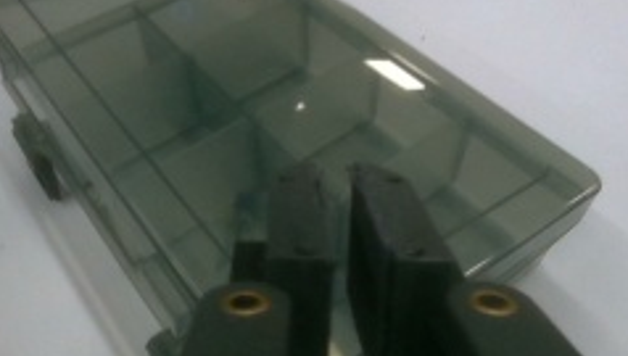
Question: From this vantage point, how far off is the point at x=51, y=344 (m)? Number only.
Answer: 0.199

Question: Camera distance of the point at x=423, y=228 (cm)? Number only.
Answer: 8.7

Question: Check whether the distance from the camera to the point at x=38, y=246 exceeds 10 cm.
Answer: yes

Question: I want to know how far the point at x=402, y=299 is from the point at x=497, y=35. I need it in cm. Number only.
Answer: 26.1

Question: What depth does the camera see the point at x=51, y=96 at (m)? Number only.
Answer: 0.218

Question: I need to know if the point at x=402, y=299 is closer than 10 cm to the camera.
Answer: yes

